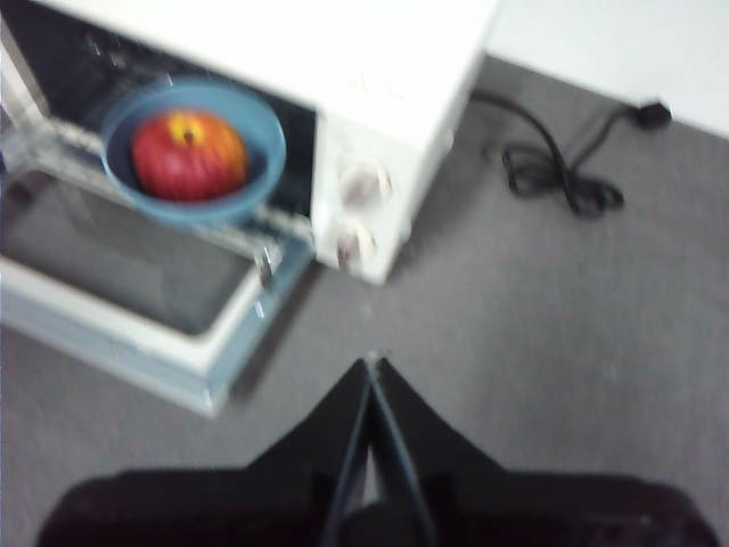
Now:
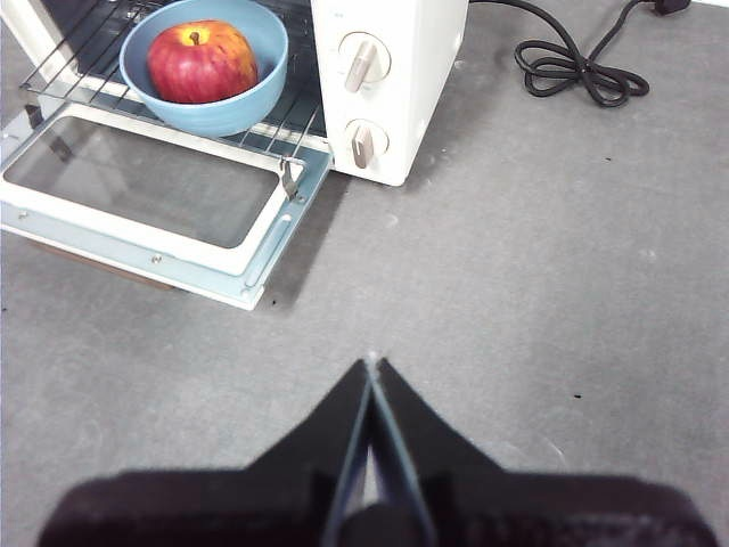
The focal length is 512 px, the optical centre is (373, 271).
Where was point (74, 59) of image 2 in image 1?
[47, 112]
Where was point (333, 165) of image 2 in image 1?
[314, 258]
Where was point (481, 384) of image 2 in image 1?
hidden
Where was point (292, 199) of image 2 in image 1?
[265, 289]
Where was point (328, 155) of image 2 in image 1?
[310, 247]
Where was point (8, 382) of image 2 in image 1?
out of view
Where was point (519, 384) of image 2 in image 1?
hidden
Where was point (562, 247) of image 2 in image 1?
[532, 362]
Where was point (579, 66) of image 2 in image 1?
[562, 177]
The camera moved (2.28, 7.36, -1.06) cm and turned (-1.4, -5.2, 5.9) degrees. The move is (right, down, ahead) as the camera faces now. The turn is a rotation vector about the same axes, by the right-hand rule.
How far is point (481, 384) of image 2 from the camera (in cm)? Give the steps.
Match in image 1: hidden, so can't triangulate
Depth by eye ≈ 39.6 cm
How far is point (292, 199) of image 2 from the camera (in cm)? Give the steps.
Match in image 1: (265, 289)
Lens distortion: small
With the camera's turn undone = (265, 289) rotated by (1.4, 5.2, -5.9) degrees = (314, 285)
Shift in y = 285 - 199 = 86 px
Pixels from centre = 285 - 271 = 14 px
Depth = (focal length * move down - pixels from centre * move ahead) / shift = (512 * 7.36 - 14 * (-1.06)) / 86 = (3768.32 - (-14.84)) / 86 = 3783.16 / 86 = 44.0 cm
